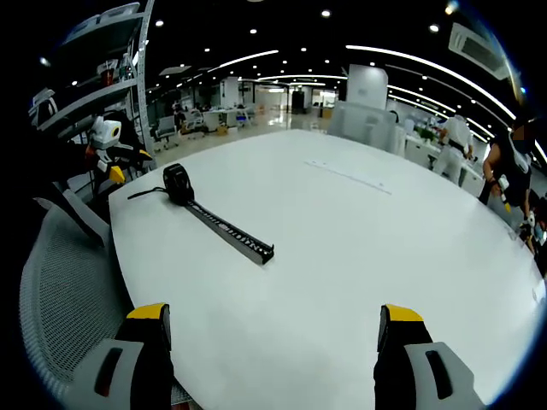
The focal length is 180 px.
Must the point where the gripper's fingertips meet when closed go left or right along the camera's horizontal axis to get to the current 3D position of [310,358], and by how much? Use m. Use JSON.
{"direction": "right", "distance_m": 0.033}

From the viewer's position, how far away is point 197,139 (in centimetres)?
379.2

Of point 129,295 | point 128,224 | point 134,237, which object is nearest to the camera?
point 129,295

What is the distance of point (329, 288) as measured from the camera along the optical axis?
8.67 inches

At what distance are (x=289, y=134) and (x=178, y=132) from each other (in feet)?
14.70

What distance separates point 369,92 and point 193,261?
5.73m

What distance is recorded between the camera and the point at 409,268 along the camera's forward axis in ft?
0.77

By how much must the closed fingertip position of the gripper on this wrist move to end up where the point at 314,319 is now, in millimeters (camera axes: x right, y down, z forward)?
(42, 58, 61)

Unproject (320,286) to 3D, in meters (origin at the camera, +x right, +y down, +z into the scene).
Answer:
(0.060, 0.091, 0.223)

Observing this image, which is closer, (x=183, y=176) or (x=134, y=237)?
(x=134, y=237)

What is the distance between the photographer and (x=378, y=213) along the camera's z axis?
0.36m

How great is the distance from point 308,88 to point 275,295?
662.4cm

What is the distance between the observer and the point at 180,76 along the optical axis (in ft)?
12.62

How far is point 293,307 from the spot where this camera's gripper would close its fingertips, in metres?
0.09

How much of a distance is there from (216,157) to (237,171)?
0.584ft

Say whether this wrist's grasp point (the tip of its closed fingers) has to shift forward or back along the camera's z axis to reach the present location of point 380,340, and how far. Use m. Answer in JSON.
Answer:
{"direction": "back", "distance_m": 0.053}

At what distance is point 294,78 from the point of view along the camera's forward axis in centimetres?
487.0

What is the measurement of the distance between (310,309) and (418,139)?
328.8cm

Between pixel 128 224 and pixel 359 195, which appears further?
pixel 359 195

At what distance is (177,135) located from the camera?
3.93 m

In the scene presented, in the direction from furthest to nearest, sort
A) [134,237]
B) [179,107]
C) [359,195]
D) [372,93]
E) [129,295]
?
1. [179,107]
2. [372,93]
3. [359,195]
4. [134,237]
5. [129,295]

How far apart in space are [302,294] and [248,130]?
468.6 centimetres

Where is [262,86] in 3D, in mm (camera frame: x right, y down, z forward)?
(-444, -4470, 4954)

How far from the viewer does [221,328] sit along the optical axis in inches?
6.85

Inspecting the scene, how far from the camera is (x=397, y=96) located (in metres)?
3.82

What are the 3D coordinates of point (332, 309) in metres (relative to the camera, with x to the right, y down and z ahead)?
(0.070, 0.113, 0.195)

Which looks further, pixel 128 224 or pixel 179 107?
pixel 179 107
